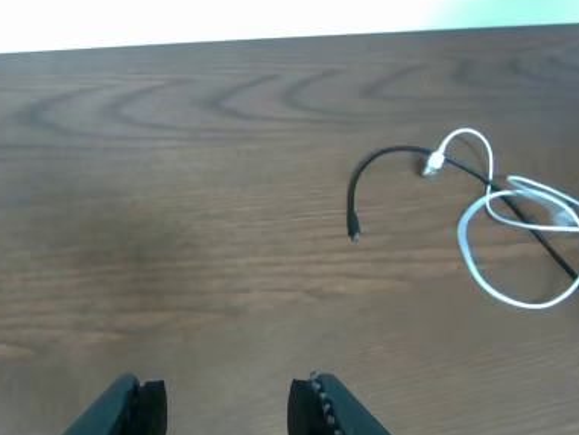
What is the distance between the camera and the surface at column 335, row 137? Report lengths in centimeters. Return JSON. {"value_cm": 57.4}
From where this photo was taken, how far away is the surface at column 502, row 3? Report lengths in centimeters. Return JSON. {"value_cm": 72.2}
i need the depth for the surface at column 578, row 67
Report lengths in centimeters. Return JSON. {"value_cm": 74.9}
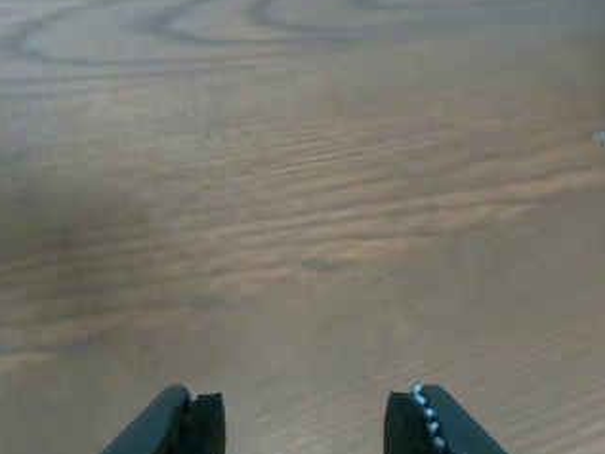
What is the distance between the camera and the surface at column 539, row 165? Report lengths in centimeters. Return JSON. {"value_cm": 52.7}
From where this photo was taken, how far away is the surface at column 310, row 441? Report lengths in centimeters. Return JSON. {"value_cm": 38.0}
i need the depth for the surface at column 453, row 163
Report lengths in centimeters. Return JSON. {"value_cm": 50.8}
